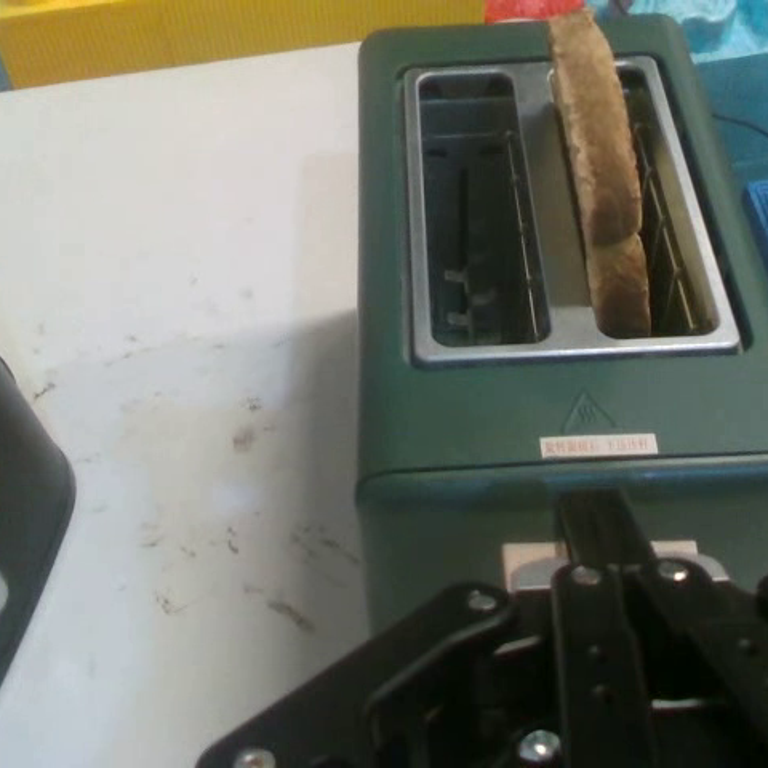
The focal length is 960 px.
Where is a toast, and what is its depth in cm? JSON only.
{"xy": [607, 176], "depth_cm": 25.8}
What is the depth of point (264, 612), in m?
0.399
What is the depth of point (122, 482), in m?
0.440
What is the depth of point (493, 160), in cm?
38.4
